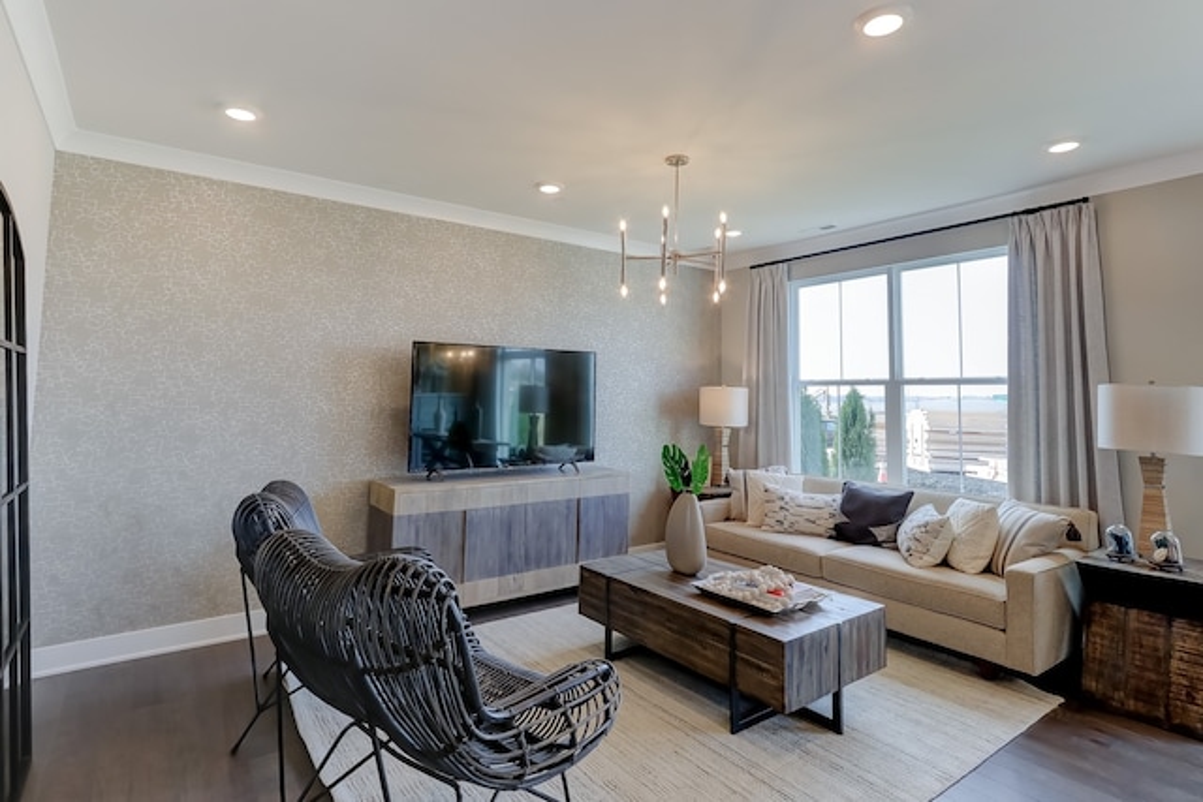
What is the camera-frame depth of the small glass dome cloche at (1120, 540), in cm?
302.3
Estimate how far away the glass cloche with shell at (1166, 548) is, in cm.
285.4
